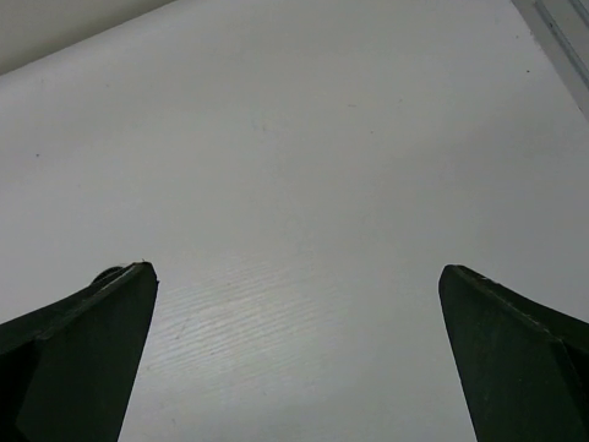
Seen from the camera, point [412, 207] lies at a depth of 40.6 centimetres.
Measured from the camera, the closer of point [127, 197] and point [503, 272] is point [503, 272].
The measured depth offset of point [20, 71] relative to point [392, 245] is 21.8 centimetres.
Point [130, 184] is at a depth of 49.9 centimetres.
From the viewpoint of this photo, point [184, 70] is 53.8 centimetres away.
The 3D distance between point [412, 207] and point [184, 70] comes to 30.3 centimetres.
